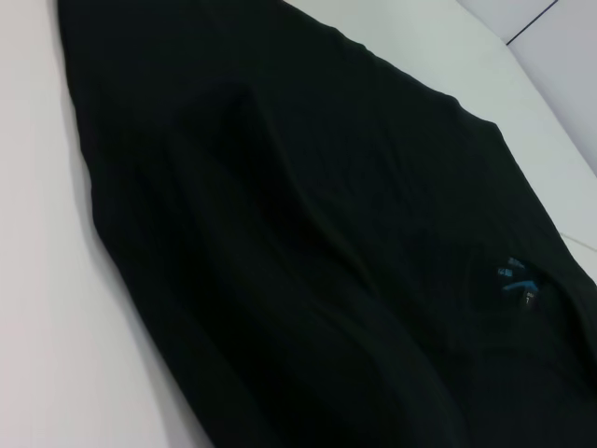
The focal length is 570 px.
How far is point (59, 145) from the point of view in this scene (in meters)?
0.220

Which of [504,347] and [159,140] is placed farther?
[504,347]

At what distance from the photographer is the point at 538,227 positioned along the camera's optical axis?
1.771 feet

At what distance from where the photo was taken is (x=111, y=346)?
0.602 ft

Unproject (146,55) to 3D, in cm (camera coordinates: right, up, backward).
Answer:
(-7.3, 8.7, -28.9)

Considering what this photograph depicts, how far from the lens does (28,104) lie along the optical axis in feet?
0.727

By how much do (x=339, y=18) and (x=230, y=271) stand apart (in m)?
0.394

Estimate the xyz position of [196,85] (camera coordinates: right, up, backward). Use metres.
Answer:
(-0.051, 0.076, -0.304)

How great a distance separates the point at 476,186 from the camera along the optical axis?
19.69 inches

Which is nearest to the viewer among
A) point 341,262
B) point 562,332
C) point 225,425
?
point 225,425

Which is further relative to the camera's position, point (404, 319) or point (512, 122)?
point (512, 122)

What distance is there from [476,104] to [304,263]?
0.513 meters

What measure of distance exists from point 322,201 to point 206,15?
0.470ft

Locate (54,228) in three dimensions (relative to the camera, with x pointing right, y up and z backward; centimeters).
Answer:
(-8.1, 0.0, -19.6)

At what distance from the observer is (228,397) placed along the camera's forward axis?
19.3cm

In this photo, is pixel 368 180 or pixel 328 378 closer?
pixel 328 378

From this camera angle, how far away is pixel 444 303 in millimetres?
339

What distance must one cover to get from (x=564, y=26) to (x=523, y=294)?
2.628 ft

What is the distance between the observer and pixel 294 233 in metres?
0.279

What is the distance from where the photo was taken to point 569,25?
1028mm

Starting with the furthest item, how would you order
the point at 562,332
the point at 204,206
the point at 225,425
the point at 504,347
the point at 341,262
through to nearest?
the point at 562,332 → the point at 504,347 → the point at 341,262 → the point at 204,206 → the point at 225,425

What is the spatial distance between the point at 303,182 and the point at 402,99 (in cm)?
23.6

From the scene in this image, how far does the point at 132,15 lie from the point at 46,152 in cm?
12.0
